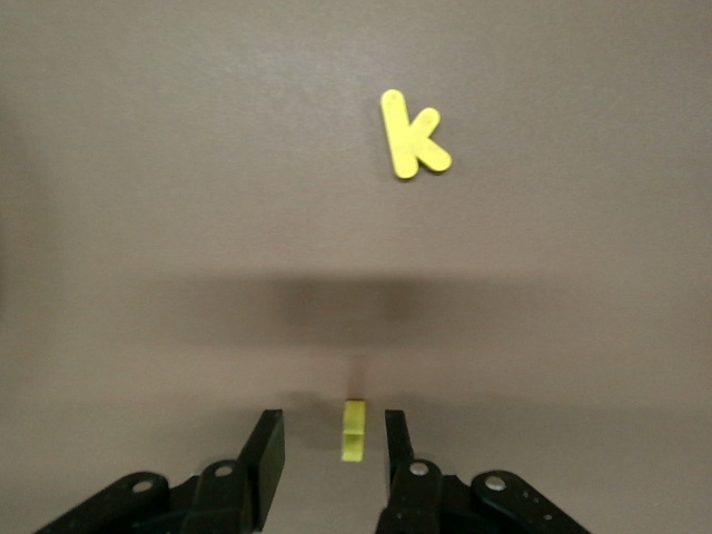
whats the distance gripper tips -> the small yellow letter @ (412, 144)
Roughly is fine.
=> 12 centimeters
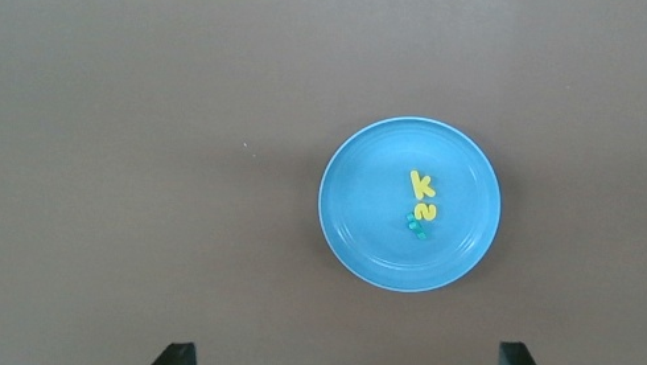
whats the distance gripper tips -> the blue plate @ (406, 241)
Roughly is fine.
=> 42 centimeters
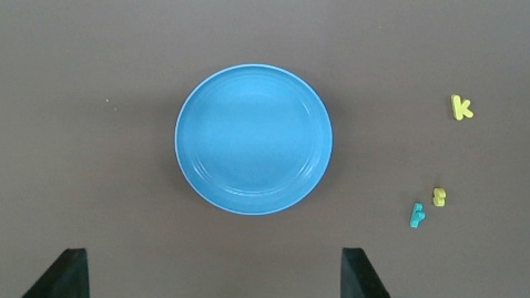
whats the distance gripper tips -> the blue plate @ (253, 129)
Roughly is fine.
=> 39 centimeters
